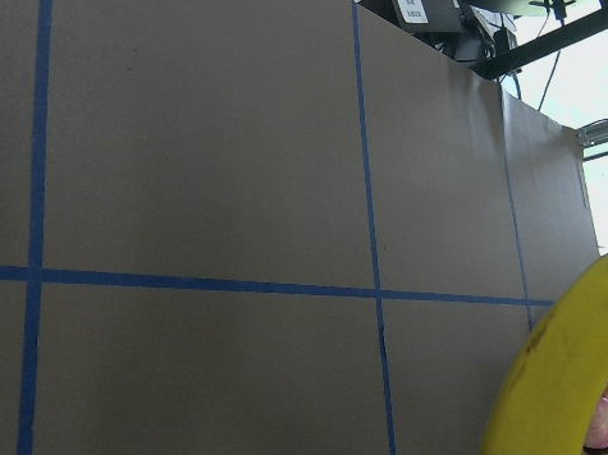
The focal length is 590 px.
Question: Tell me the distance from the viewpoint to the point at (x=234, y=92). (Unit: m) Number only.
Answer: 0.607

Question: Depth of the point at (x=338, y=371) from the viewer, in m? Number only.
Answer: 0.632

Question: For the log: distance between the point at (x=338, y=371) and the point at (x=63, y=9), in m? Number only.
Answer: 0.430

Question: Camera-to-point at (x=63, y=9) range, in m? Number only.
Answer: 0.489

